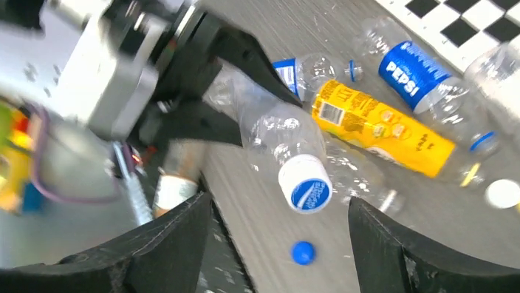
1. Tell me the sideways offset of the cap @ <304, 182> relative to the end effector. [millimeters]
Right: 15mm.
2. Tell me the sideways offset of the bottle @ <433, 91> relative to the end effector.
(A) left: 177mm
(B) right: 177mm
B
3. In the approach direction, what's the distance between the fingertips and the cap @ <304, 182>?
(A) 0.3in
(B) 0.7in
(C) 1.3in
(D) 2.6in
C
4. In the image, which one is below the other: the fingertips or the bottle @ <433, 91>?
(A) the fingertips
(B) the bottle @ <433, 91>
A
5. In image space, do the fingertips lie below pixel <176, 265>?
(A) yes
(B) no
B
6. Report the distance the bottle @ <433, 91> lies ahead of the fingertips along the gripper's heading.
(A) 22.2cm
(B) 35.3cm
A
